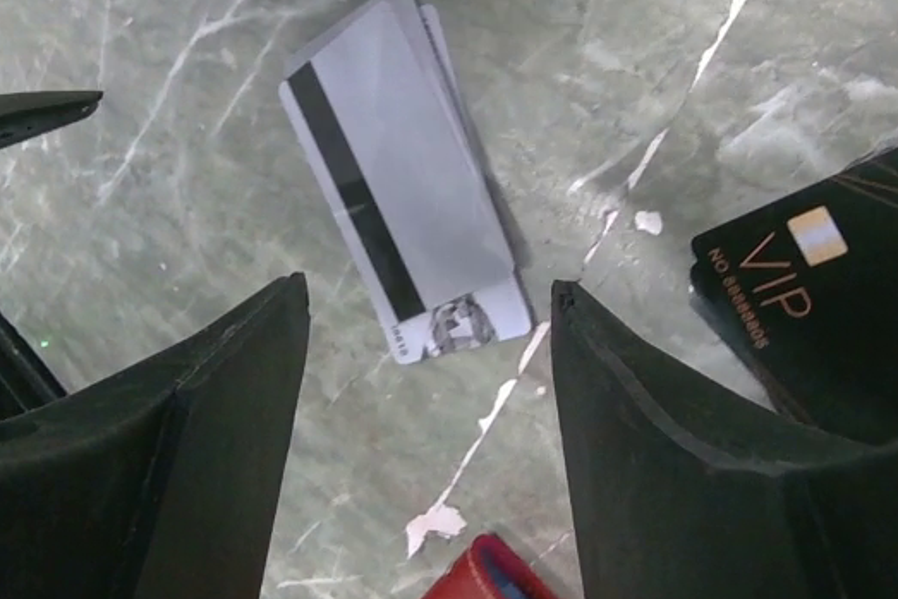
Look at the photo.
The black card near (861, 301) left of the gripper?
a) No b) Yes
a
